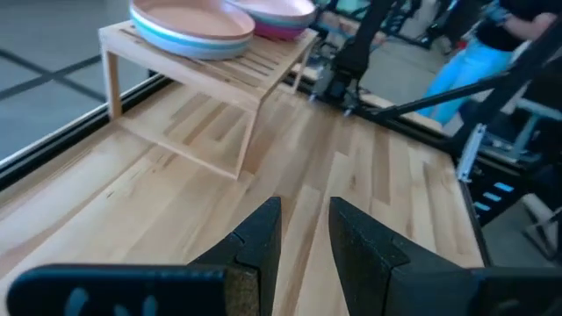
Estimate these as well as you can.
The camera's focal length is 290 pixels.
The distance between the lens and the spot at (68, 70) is 1940 millimetres.
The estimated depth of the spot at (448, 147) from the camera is 788 millimetres.
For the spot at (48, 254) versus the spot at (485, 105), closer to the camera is the spot at (48, 254).
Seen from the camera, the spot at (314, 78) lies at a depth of 859 millimetres.
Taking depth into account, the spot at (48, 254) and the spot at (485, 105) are 889 millimetres apart.
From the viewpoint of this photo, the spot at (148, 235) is 378 millimetres away.
